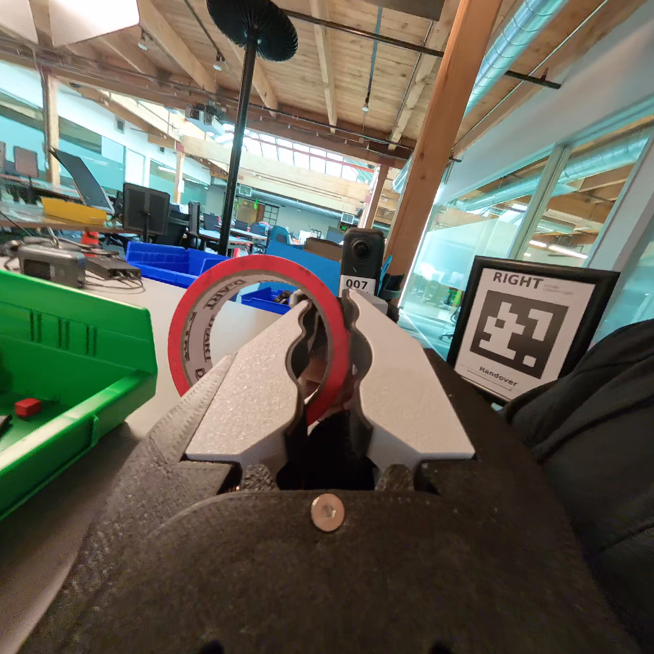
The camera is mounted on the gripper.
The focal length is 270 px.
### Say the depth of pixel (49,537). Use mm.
Approximately 152 millimetres.

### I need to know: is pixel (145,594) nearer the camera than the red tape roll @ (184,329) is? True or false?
true

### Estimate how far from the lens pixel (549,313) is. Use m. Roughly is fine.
Looks like 0.53 metres.

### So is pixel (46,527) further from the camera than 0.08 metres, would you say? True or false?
true

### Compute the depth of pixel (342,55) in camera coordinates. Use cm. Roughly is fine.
The camera is 350 centimetres from pixel (342,55).

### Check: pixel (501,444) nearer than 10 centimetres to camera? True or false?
true

